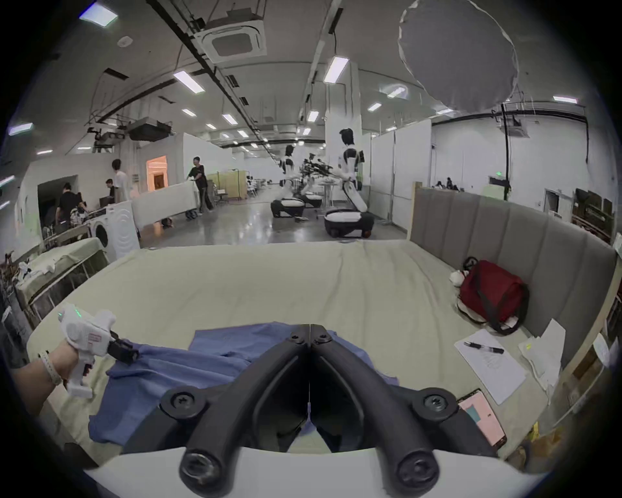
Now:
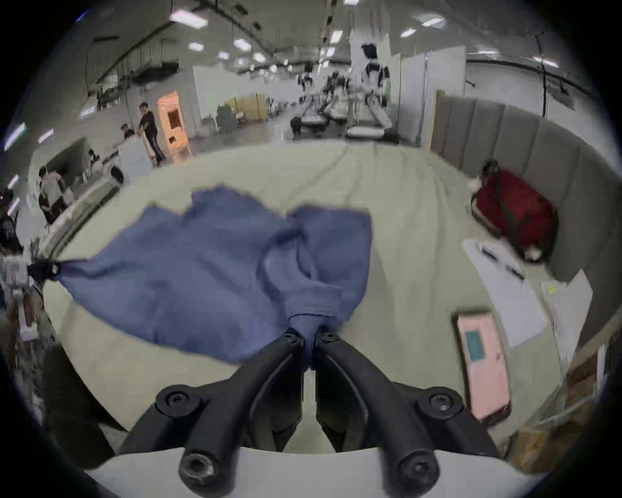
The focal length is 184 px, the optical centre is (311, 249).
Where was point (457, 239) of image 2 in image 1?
[450, 342]
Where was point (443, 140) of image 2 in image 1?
[422, 231]
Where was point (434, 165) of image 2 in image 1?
[419, 263]
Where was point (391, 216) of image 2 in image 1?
[402, 336]
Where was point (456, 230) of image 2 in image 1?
[449, 332]
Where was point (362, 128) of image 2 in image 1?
[341, 213]
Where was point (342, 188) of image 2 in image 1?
[357, 313]
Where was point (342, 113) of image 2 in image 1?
[317, 194]
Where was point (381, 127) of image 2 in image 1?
[358, 211]
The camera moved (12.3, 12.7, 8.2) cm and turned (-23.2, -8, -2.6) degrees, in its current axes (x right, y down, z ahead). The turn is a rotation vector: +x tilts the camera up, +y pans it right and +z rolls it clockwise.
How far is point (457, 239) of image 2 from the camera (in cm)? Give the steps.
In image 1: (450, 342)
Lens distortion: too large to triangulate
Depth by eye ≈ 27.5 cm
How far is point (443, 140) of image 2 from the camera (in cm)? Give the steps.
In image 1: (422, 231)
Lens distortion: too large to triangulate
Depth by eye ≈ 62.6 cm
